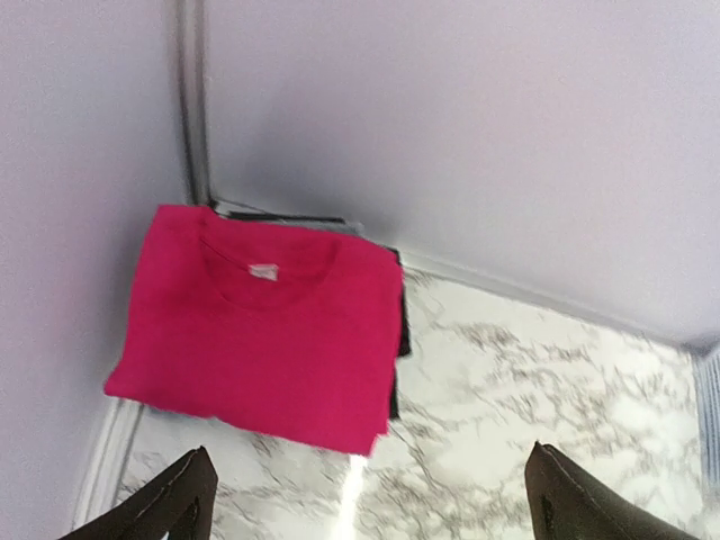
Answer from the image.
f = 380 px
- In which lateral direction, left or right, does the pink-red T-shirt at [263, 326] sit relative to the gripper?
- Left
- tcp to the pink-red T-shirt along the approach axis, how far
Answer in m.
- Approx. 0.232 m
